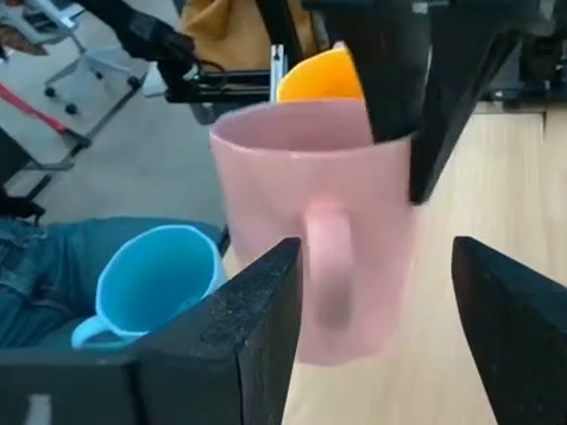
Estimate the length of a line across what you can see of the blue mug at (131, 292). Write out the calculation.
Real span ≈ 10.9 cm
Edge pixels: (77, 327), (211, 241)
Span in the image = √((211 − 77)² + (327 − 241)²) = 159 px
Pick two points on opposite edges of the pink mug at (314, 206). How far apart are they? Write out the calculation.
Real span ≈ 11.5 cm
Edge pixels: (308, 101), (323, 363)
Span in the image = √((323 − 308)² + (363 − 101)²) = 262 px
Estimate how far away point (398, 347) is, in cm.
28.5
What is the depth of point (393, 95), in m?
0.159
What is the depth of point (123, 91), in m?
2.622
